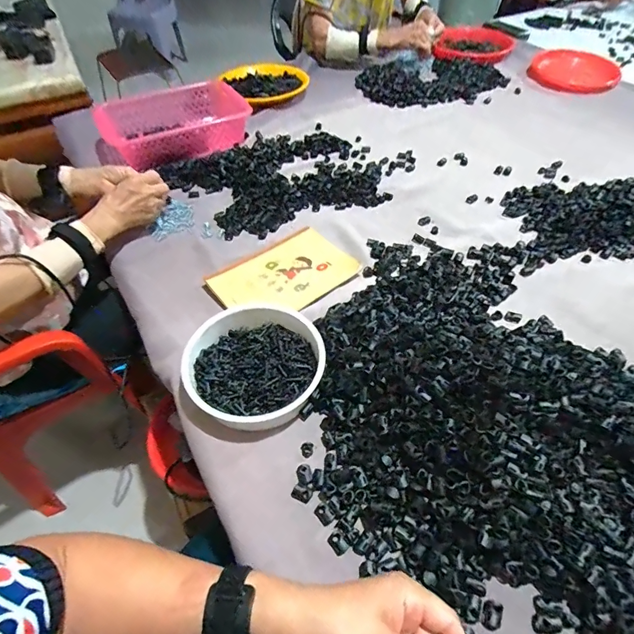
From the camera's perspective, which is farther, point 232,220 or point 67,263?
point 232,220

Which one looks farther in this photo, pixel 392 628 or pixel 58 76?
pixel 58 76

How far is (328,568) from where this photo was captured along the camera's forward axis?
360mm

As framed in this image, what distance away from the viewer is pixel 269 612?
10.69 inches

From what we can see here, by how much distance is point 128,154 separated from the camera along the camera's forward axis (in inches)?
32.08

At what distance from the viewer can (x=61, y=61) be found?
1254mm

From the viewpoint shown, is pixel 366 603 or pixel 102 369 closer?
pixel 366 603

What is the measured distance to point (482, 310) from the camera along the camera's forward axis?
0.553 metres

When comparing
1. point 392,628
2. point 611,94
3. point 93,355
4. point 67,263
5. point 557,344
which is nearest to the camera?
point 392,628

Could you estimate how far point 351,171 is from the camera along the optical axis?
0.810 metres

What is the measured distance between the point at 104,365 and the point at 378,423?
53.4 centimetres

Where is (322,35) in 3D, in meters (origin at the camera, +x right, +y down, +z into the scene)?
(0.014, -0.793, 1.145)

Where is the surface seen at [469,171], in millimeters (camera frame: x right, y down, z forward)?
(318, -300, 831)

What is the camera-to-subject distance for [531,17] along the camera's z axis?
1511 millimetres

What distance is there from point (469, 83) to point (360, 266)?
81.5 centimetres

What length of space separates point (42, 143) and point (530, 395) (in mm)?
1831

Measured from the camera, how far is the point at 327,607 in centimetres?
27.4

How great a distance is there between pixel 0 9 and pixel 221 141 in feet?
4.901

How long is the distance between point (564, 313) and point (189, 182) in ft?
2.345

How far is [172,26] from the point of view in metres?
2.308

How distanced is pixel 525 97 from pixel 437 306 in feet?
2.807

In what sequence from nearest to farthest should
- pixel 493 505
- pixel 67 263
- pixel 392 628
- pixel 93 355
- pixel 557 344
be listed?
pixel 392 628, pixel 493 505, pixel 557 344, pixel 67 263, pixel 93 355

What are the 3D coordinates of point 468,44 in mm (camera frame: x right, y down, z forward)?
(487, -874, 1303)
